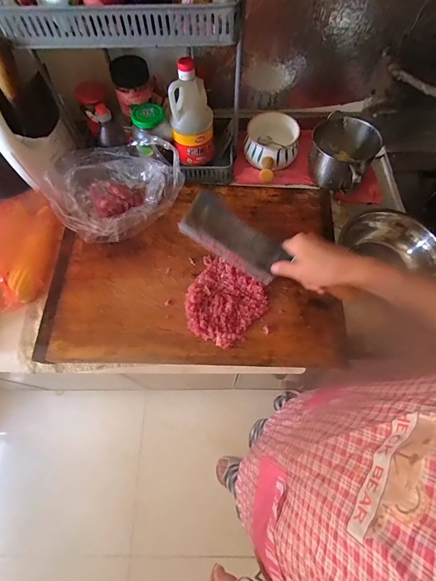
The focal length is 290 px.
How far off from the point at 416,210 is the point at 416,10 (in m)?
0.394

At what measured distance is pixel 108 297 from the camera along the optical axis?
1.749ft

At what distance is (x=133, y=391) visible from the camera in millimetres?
1231

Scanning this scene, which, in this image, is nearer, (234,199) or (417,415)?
(417,415)

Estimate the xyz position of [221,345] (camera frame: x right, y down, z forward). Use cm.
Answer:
(0.6, 9.2, 49.0)

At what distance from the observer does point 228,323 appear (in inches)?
20.01

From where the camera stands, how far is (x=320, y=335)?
1.686 feet

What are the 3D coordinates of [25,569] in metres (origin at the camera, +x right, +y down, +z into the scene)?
(-0.691, 1.005, 1.054)

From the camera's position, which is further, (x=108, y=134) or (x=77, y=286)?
(x=108, y=134)

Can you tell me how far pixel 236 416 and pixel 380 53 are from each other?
1200mm

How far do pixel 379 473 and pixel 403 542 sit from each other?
5.5 centimetres

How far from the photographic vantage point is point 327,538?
26.3cm

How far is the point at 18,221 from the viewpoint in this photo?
1.730 feet

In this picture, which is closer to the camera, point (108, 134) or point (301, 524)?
point (301, 524)

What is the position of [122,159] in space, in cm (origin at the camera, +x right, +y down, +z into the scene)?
(-19.4, -26.7, 59.7)

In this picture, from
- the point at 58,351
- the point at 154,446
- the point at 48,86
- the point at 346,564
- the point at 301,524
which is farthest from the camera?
the point at 154,446

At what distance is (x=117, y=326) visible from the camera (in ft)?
1.680

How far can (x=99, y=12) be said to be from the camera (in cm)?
39.5

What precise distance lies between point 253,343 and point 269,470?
22.5 cm

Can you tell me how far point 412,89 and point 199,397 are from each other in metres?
1.189

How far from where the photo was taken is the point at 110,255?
0.568 metres

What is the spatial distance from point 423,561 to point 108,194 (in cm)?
64.3

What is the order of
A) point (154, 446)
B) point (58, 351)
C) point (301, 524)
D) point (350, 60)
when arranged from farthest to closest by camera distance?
point (154, 446) > point (350, 60) > point (58, 351) > point (301, 524)
